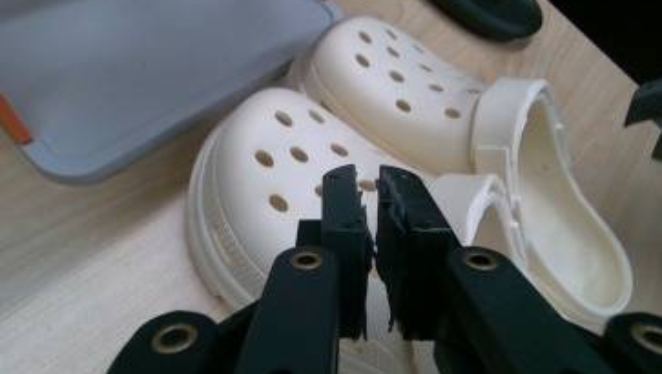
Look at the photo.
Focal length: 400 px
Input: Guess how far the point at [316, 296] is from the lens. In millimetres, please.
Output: 62
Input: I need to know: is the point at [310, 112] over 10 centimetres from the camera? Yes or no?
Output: Yes
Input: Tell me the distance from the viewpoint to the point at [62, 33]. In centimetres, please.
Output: 23.5
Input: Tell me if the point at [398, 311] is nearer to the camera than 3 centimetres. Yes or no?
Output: No
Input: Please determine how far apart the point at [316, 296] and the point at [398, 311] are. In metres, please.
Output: 0.028
